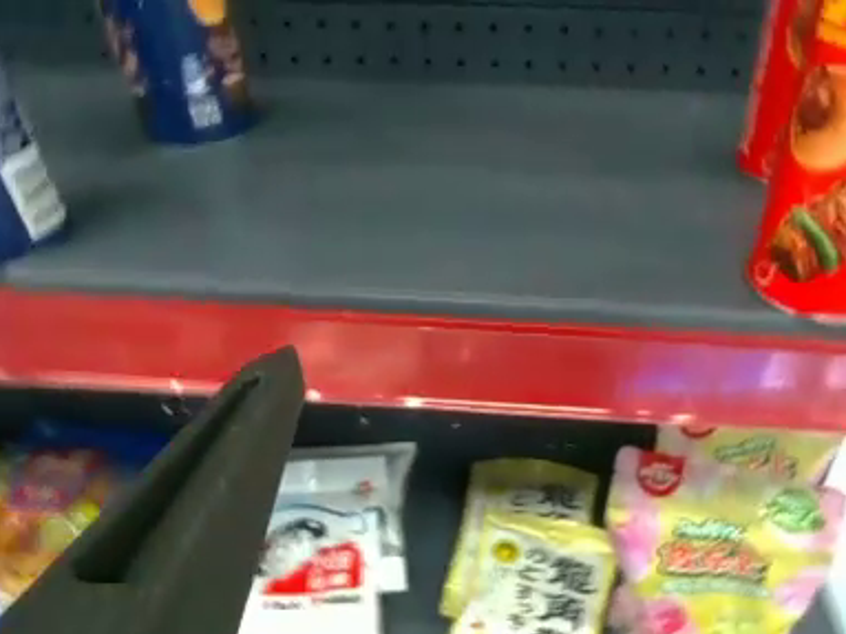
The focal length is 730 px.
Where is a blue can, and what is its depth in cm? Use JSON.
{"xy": [173, 43], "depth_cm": 40.1}
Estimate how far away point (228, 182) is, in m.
0.401
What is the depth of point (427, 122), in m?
0.478
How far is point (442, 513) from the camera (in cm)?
76.6
